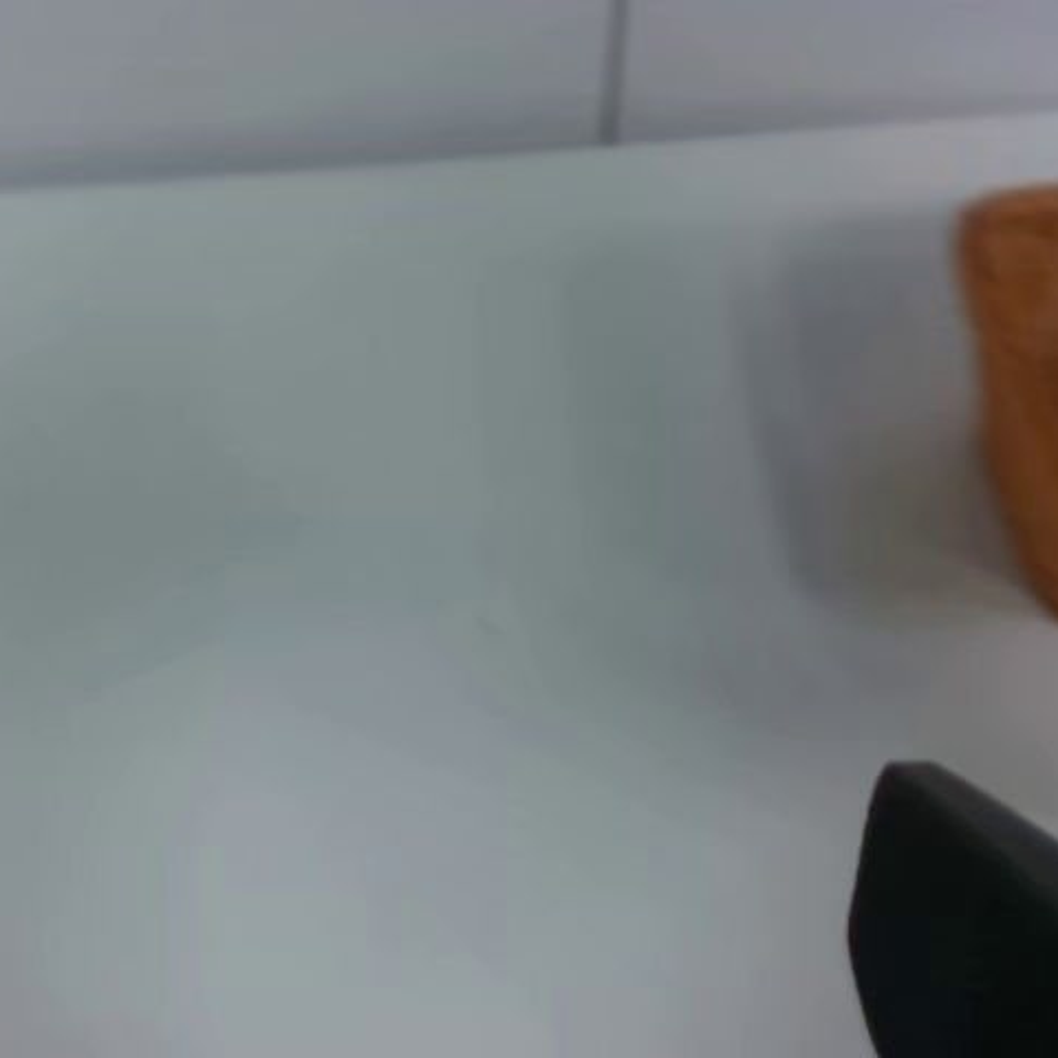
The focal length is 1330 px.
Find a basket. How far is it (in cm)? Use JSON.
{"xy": [1028, 375], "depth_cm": 51.7}
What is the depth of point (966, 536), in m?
0.541
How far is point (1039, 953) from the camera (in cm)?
9.1
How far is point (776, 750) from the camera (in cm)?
49.7
